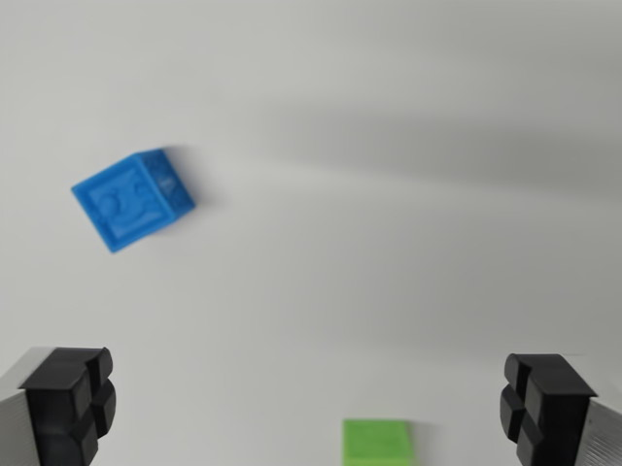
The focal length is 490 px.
Question: If I'm looking through this camera, how far away is pixel <255, 50>, in centimetres? Just the number.
Answer: 37.2

Question: Please tell me the depth of pixel <543, 263> as seen from the camera. [centimetres] Just the number.
Answer: 39.9

Question: Check whether the distance from the camera to pixel <292, 91> is below 20 cm.
Answer: Nope.

Question: Pixel <589, 27> is it farther from camera than pixel <221, 354>?
Answer: Nope.

